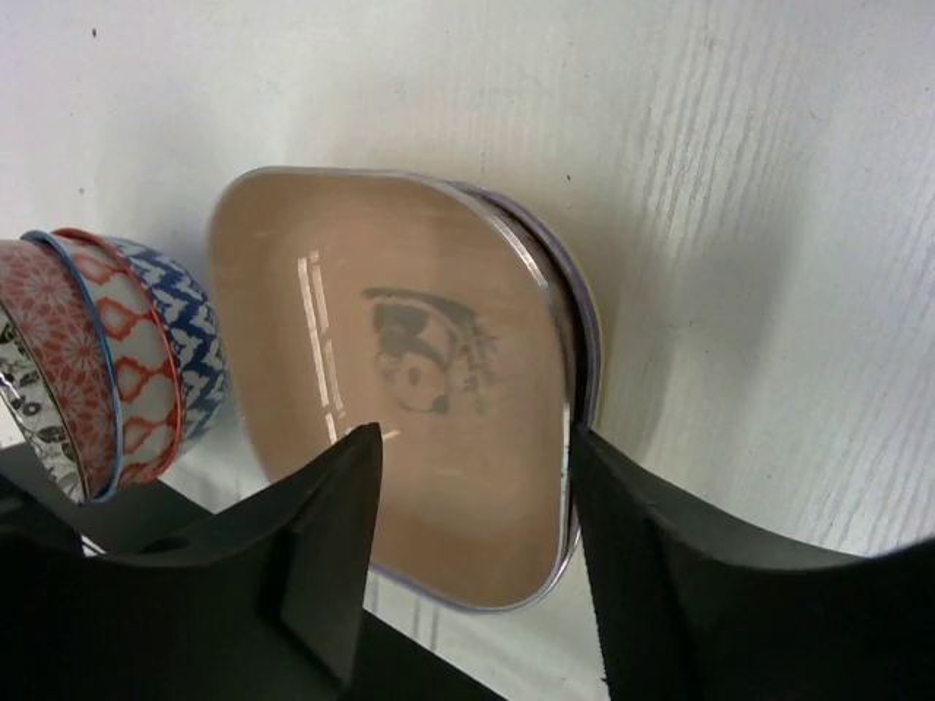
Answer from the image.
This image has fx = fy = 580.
(1) quick one: gripper goes right, does it move toward the brown plate near (377,298)? Yes or no?
Solution: No.
(2) Please indicate whether the robot's gripper is to the left or right of the patterned bowl near (40,295) in the image.
Solution: Right.
